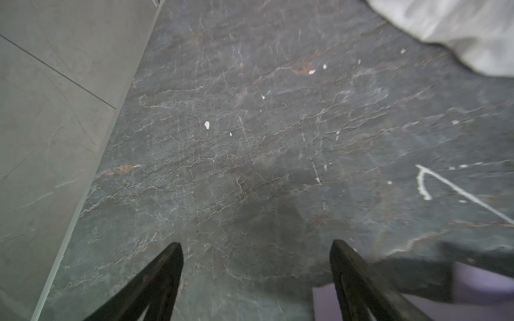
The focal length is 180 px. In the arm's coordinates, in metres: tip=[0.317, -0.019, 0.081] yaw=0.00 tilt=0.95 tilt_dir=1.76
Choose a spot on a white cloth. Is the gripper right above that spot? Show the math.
White cloth: at (458, 27)
Where the gripper would land: (275, 252)
Offset right in the image ≈ 0.169 m
Offset up in the image ≈ 0.156 m
Image right, in the arm's axes = (cos(yaw), sin(yaw)) = (cos(0.00), sin(0.00)) = (1.000, 0.000)
Image up, in the arm's axes = (-sin(yaw), cos(yaw)) = (0.000, 1.000)
Move = offset right * image right + offset up * image up = 0.169 * (1.000, 0.000) + 0.156 * (0.000, 1.000) = (0.169, 0.156) m
Goal = tip + move = (0.317, -0.019) + (0.169, 0.156) = (0.486, 0.137) m
Length of the move = sqrt(0.169^2 + 0.156^2) = 0.230 m
Lined up (within 0.02 m)? 0.230 >= 0.02, so no
